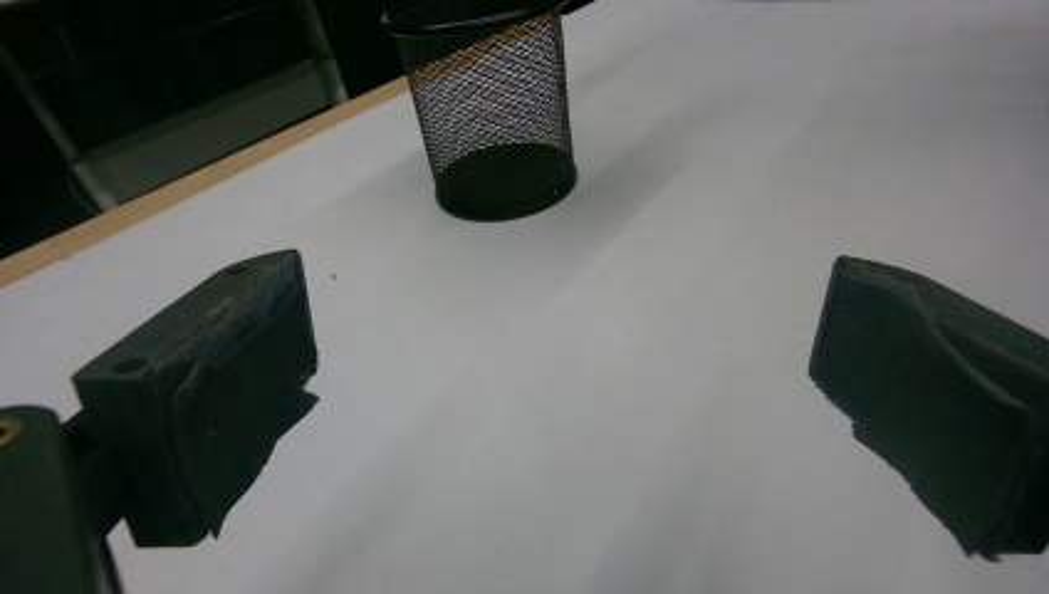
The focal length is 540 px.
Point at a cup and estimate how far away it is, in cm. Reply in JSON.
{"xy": [491, 117], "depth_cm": 25.8}
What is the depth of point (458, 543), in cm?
15.3
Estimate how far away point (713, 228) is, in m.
0.256
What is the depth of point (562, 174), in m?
0.292
